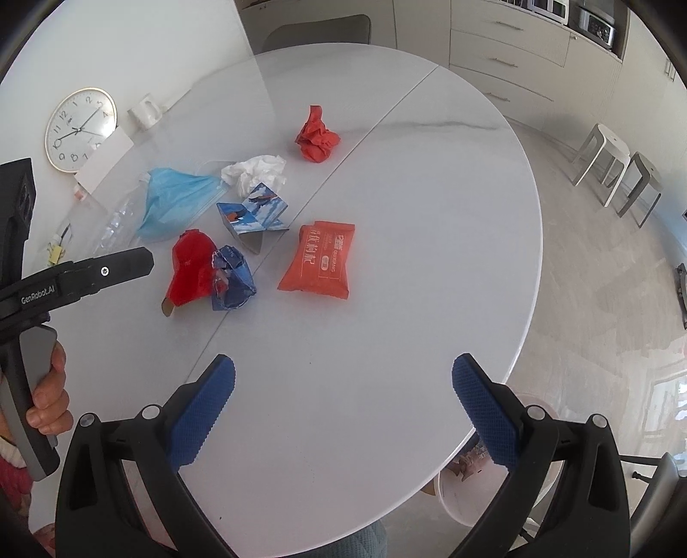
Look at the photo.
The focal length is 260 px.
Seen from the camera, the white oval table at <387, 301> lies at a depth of 0.211 metres.
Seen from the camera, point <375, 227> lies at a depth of 0.242 metres.
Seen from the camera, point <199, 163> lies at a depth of 0.346 metres.
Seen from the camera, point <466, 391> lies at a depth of 0.090 metres.
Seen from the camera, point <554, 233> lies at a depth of 0.997 metres.
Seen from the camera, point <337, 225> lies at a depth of 0.240 metres.
